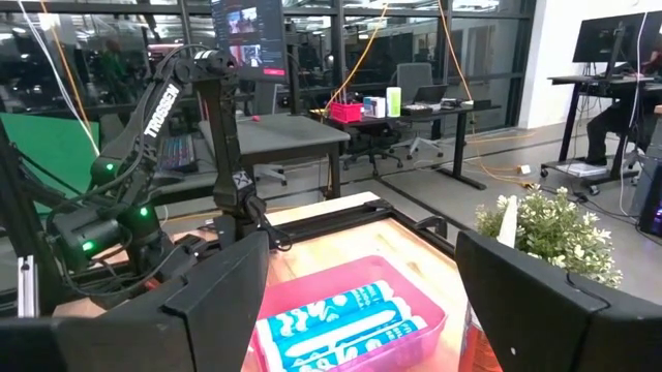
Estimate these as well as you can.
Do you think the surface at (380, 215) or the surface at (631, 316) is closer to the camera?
surface at (631, 316)
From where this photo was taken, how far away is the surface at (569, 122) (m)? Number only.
3.26
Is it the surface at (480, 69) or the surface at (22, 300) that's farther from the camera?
surface at (480, 69)
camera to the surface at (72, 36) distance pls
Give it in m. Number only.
3.00
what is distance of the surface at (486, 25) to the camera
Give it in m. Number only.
4.52
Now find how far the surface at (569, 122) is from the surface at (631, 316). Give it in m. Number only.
3.97
